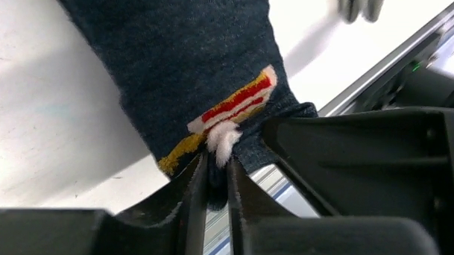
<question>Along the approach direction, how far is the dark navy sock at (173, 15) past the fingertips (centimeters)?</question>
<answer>Looks like 1.7 cm.</answer>
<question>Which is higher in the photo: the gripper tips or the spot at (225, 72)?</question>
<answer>The spot at (225, 72) is higher in the photo.</answer>
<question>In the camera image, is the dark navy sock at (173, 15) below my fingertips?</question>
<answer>No.</answer>
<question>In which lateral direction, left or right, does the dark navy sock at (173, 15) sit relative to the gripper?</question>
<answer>I'm going with left.</answer>
